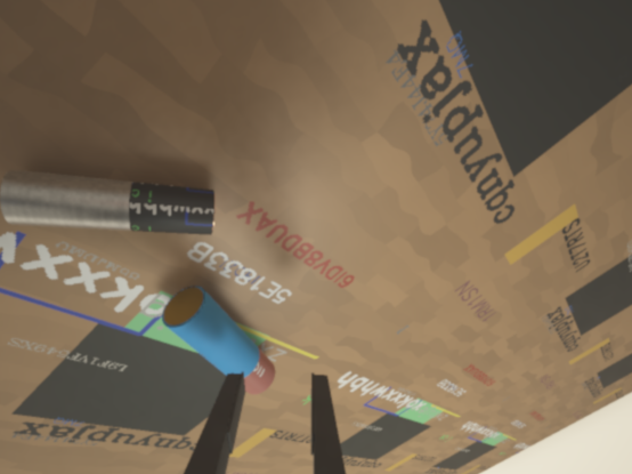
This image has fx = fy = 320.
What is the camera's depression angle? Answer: 49°.
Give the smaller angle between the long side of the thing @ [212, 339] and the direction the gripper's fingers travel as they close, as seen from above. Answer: 69°.
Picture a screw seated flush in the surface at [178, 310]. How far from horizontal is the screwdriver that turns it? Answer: 0°.
